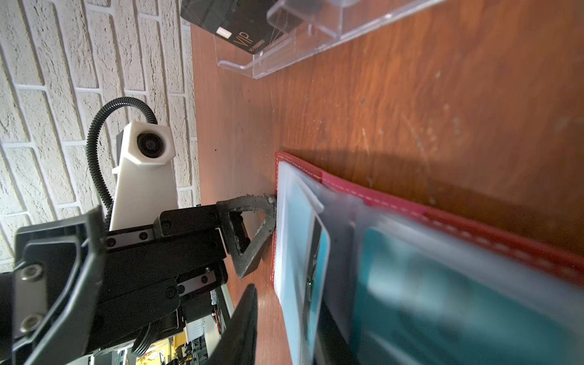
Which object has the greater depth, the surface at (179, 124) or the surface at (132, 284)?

surface at (179, 124)

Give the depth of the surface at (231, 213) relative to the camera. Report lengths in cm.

18.3

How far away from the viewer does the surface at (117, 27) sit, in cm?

47.3

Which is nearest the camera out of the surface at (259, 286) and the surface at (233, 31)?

surface at (233, 31)

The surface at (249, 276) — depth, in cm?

23.6

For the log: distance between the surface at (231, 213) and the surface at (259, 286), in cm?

8.4

